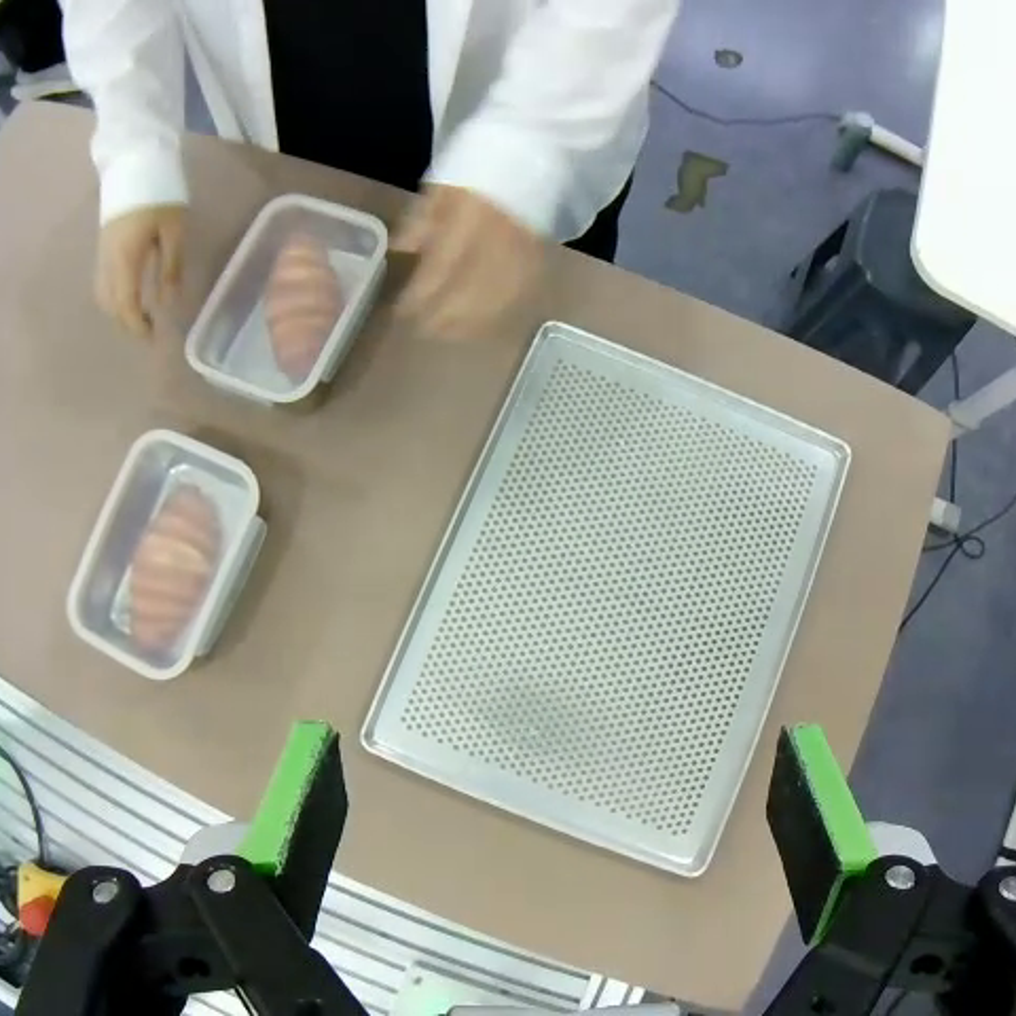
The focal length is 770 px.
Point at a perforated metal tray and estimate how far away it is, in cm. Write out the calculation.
Pixel: (587, 665)
Endpoints: (527, 818), (701, 381)
Size in the image = √((701 - 527)² + (818 - 381)²) = 470 px
True size ≈ 40.9 cm
Depth = focal length × true size / size in the image = 770 × 40.9 / 470 = 67.0 cm
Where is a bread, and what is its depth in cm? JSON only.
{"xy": [305, 295], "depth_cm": 67.4}
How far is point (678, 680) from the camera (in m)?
0.63
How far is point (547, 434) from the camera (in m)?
0.67
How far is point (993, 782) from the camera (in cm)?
148.3
